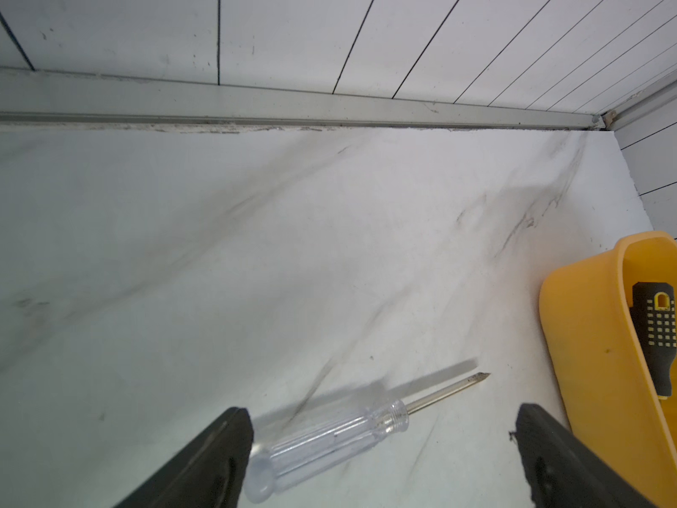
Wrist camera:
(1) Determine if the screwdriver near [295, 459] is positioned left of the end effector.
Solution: Yes.
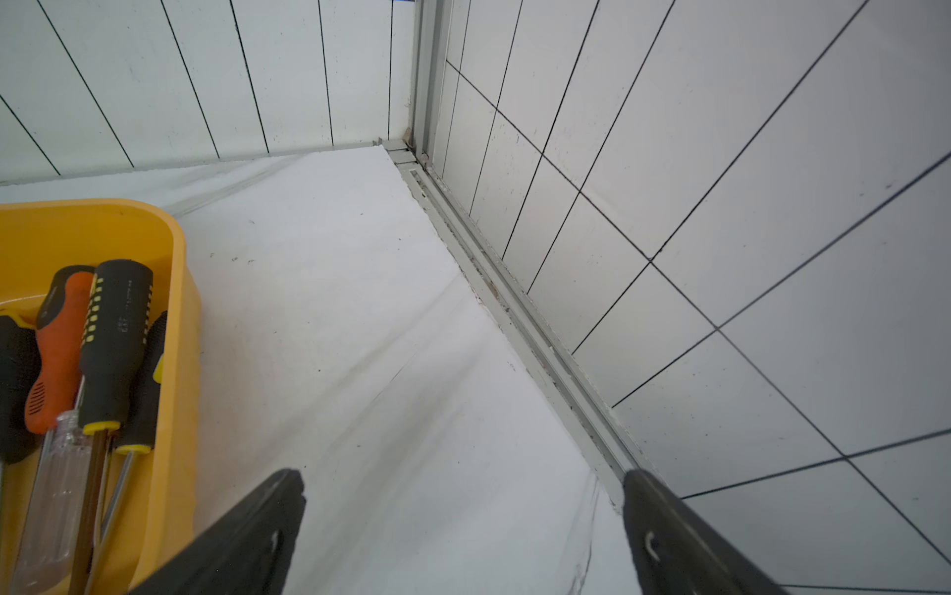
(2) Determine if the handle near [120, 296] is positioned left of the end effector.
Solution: Yes.
